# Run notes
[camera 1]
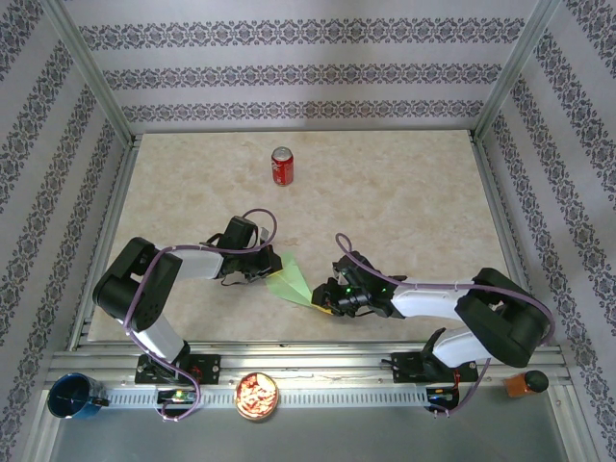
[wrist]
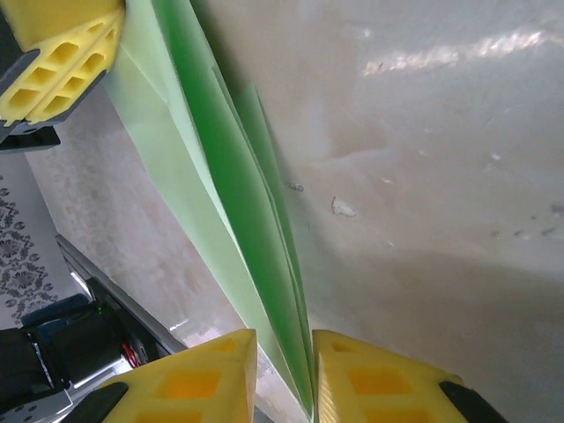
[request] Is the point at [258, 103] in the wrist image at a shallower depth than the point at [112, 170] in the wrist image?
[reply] yes
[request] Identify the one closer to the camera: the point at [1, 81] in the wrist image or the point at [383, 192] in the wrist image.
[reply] the point at [383, 192] in the wrist image
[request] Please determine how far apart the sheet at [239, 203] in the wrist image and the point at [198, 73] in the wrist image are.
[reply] around 3.9 cm
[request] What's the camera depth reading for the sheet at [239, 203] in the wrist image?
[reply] around 10.3 cm
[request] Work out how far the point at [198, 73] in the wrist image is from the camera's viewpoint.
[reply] around 10.1 cm
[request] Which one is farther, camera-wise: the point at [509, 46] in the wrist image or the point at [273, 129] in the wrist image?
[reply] the point at [273, 129] in the wrist image
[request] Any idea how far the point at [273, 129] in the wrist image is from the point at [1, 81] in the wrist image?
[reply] around 8.7 cm
